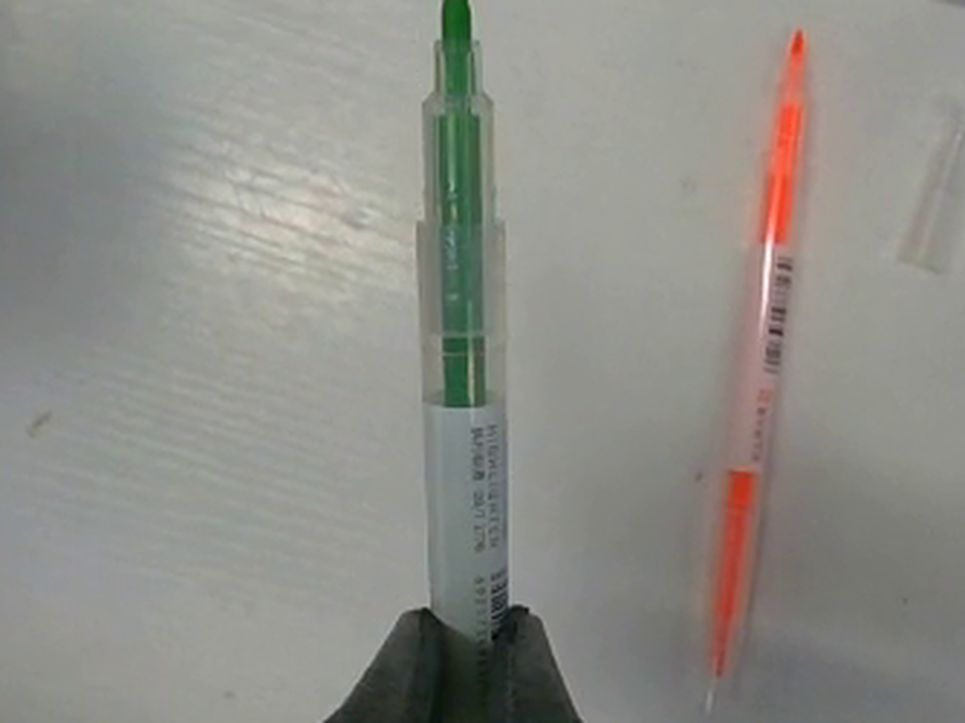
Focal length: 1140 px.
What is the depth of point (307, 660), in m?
0.25
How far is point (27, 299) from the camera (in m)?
0.24
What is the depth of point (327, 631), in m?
0.25
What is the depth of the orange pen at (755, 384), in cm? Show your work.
Real span ≈ 14.3 cm
Edges: (718, 691), (799, 33)
Span in pixels = sqrt((799 - 718)^2 + (691 - 33)^2) = 663 px
Depth = focal length * real span / span in pixels = 1140 * 14.3 / 663 = 24.6 cm
